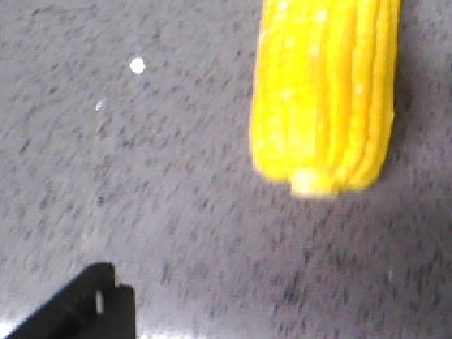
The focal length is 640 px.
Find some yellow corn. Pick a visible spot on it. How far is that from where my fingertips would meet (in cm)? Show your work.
Where the fingertips would meet: at (304, 305), depth ≈ 11.7 cm
Yellow corn: at (322, 108), depth ≈ 21.5 cm
Forward = object depth − fingertip depth = 21.5 − 11.7 = 9.8 cm
Right of the fingertips ≈ 0.9 cm
Down from the fingertips ≈ -3.9 cm
Straight-line distance = √(forward² + right² + down²) = √(9.8² + 0.9² + (-3.9)²) = 10.6 cm
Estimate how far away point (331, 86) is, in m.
0.217
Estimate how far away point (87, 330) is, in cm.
9.4
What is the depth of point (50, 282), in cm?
25.0
